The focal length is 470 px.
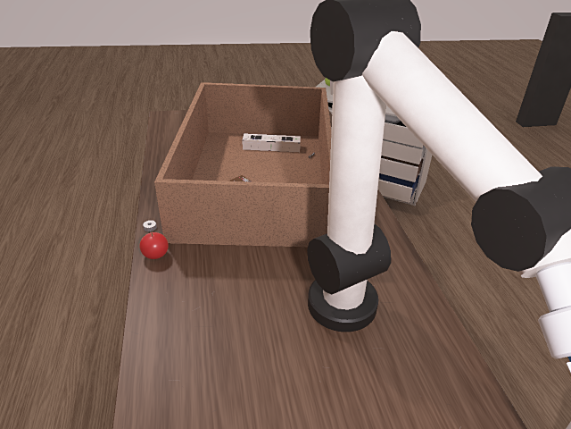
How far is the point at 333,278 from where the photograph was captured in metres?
0.84

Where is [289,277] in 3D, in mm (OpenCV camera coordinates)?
(9, 139, 1040)

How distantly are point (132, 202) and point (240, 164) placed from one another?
1608mm

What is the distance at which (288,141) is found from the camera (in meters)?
1.48

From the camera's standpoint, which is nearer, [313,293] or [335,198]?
[335,198]

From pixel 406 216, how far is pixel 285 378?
209.8cm

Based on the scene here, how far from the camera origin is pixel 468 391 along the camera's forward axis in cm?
81.2

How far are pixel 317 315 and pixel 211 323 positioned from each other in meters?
0.21

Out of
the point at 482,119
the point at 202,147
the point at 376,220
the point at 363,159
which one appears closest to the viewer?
the point at 482,119

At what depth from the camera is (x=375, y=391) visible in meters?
0.81

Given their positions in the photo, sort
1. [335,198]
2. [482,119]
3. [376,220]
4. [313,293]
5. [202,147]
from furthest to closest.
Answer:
[202,147] → [376,220] → [313,293] → [335,198] → [482,119]

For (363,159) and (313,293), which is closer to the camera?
(363,159)

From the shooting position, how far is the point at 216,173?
1383mm

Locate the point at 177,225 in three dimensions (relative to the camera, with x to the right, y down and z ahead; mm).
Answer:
(-248, 26, 1096)

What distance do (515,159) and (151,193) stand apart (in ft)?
3.18

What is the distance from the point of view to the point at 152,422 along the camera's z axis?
764mm

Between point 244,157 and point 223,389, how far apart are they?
807 millimetres

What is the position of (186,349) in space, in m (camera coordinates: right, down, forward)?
(-0.183, 0.249, 0.881)

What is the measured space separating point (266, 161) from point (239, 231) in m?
0.41

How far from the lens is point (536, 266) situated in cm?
55.7

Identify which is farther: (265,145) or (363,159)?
(265,145)

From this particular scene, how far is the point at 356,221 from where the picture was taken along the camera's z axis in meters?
0.80

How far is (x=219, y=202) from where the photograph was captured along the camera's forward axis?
3.462 ft
